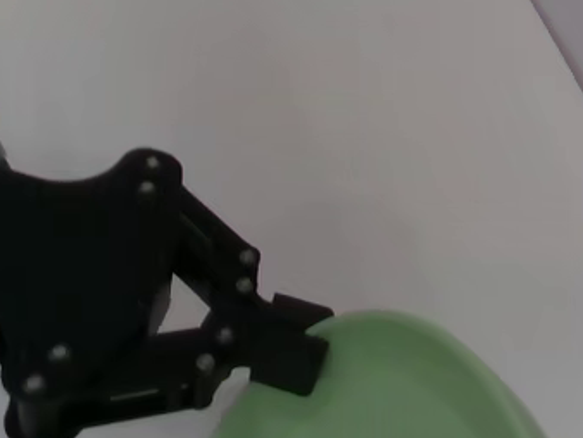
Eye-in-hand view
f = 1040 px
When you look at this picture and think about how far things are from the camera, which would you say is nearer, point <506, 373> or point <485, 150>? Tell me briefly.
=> From the camera's viewpoint, the closer of point <506, 373> and point <485, 150> is point <506, 373>.
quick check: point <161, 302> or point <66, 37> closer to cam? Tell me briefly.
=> Of point <161, 302> and point <66, 37>, the shallower in depth is point <161, 302>.
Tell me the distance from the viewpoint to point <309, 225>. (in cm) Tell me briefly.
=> Measured from the camera, point <309, 225> is 49.6 cm away.
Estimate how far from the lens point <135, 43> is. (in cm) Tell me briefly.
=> Point <135, 43> sits 54.8 cm from the camera.
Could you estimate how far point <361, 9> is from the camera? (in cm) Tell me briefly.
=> The distance from the camera to point <361, 9> is 60.6 cm.
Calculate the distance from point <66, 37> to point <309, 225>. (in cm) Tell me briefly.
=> Between point <66, 37> and point <309, 225>, the distance is 16.4 cm.
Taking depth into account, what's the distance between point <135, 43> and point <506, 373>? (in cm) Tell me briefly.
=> A string stretched from point <135, 43> to point <506, 373> would measure 25.3 cm.
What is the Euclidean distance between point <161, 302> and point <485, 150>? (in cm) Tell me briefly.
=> The segment joining point <161, 302> and point <485, 150> has a length of 30.5 cm.
